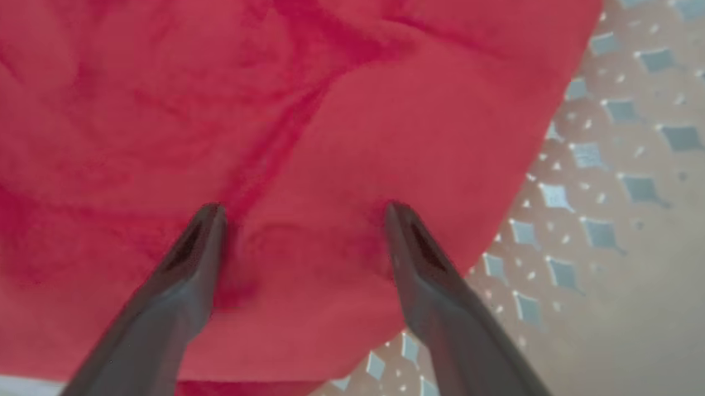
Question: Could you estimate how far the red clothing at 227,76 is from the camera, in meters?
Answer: Approx. 0.113 meters

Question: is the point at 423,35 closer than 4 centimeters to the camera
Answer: No

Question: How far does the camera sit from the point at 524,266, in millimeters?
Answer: Approx. 107 millimeters

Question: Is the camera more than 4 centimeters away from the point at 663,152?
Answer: Yes

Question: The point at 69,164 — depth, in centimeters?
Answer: Approx. 9.8 centimeters

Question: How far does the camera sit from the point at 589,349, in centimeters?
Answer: Approx. 8.8 centimeters

